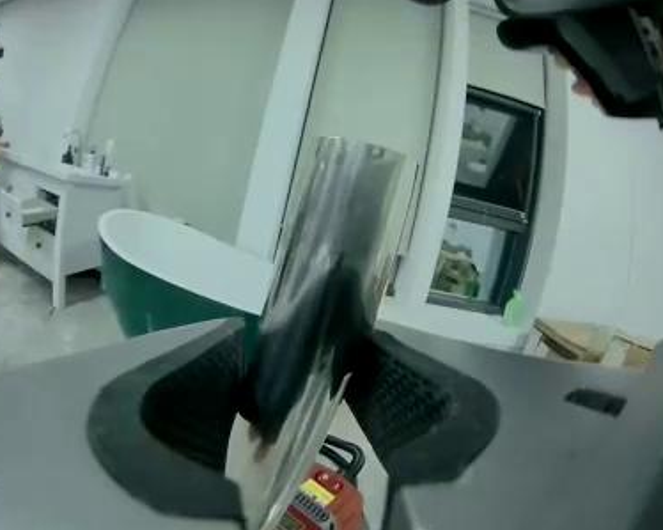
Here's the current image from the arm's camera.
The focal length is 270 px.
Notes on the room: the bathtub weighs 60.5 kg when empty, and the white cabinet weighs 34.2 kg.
> which is deeper the point at (266,39) or the point at (536,213)
the point at (536,213)
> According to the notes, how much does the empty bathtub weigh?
The empty bathtub weighs 60.5 kg.
> What's the length of the vector from the point at (112,323) to the point at (247,181) in m?
1.14 m
> I'm checking: the point at (112,323) further than 3 m from the camera? Answer yes or no.
no
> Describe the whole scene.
A gripper with dark padded jaws holds a shiny metal tube upright in a bright bathroom-like room. Behind it are a freestanding tub with a white inside, a white cabinet with drawers, and a dark-framed window. A red object with a yellow label is partly visible below the tube.
> Where along the depth axis is the green bathtub near (179,266), counting from the camera in m?
1.21 m
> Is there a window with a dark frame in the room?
Yes, there is.
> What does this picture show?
It shows a gripper's view of a shiny metal tube held between its jaws, in a room with a bathtub, a white cabinet and a window.
